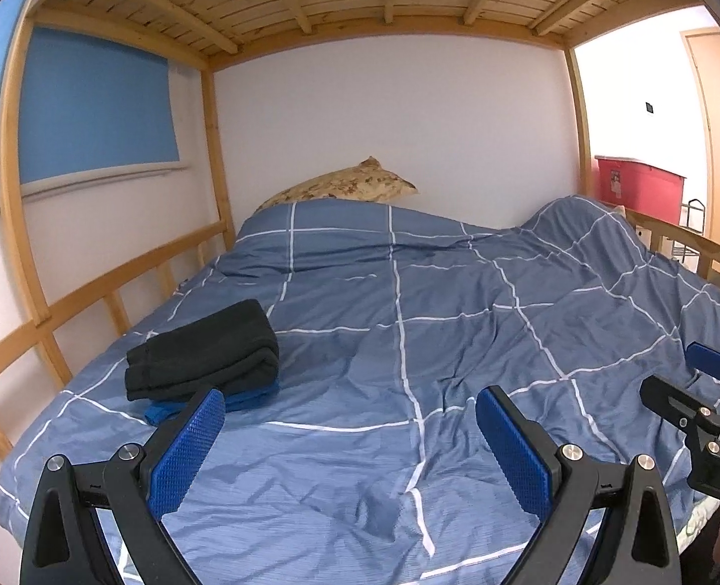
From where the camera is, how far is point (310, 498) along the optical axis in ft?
0.913

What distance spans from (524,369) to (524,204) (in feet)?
3.698

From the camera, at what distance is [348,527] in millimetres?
237

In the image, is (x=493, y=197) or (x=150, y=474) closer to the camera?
(x=150, y=474)

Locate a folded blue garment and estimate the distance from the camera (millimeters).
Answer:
[249, 398], 449 millimeters

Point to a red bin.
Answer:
(637, 186)

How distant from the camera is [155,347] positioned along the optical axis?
1.415 ft

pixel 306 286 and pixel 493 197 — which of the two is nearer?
pixel 306 286

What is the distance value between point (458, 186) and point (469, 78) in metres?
0.554

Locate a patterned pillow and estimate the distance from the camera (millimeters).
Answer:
(343, 186), 1059 millimeters

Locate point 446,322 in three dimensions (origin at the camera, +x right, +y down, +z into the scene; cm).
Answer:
(18.5, 6.3, 63.5)

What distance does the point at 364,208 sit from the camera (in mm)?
1031

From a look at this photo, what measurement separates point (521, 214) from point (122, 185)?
1.708 m

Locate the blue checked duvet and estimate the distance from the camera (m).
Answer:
(453, 341), 0.567 m

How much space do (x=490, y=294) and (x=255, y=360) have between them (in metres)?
0.571

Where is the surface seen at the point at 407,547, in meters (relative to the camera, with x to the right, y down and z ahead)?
(0.043, 0.221, 0.195)

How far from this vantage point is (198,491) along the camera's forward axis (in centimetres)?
26.4

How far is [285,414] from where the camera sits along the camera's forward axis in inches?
16.62

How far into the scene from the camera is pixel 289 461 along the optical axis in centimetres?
33.2

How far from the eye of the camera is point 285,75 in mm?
1167

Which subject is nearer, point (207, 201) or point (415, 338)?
point (415, 338)
